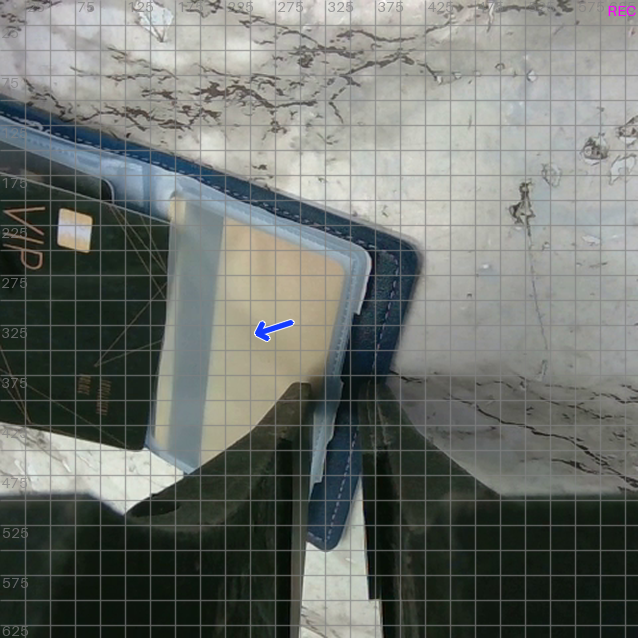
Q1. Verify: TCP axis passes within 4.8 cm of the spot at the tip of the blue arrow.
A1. yes

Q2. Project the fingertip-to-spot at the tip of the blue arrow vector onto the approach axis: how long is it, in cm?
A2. ~1.5 cm

